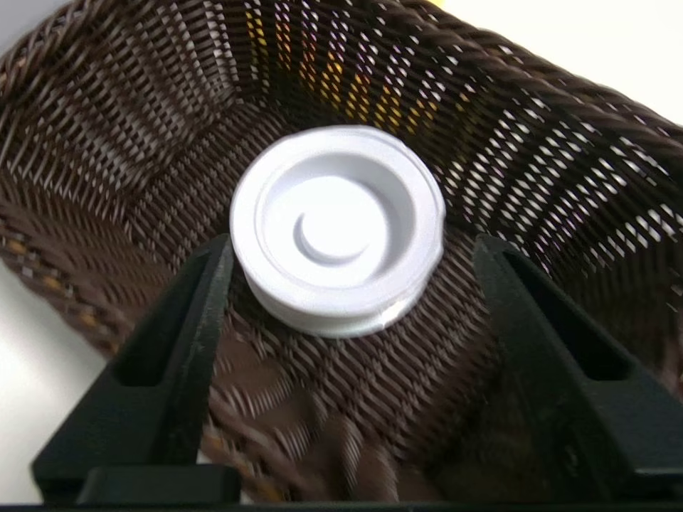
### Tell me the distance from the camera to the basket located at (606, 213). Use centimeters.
22.9 cm

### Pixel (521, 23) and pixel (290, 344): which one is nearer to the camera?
Pixel (290, 344)

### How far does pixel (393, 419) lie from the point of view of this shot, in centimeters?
24.8 cm

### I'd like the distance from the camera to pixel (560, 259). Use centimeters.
26.1 cm

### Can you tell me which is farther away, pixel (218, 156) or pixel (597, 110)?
Pixel (218, 156)

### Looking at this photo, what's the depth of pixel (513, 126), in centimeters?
23.8 cm

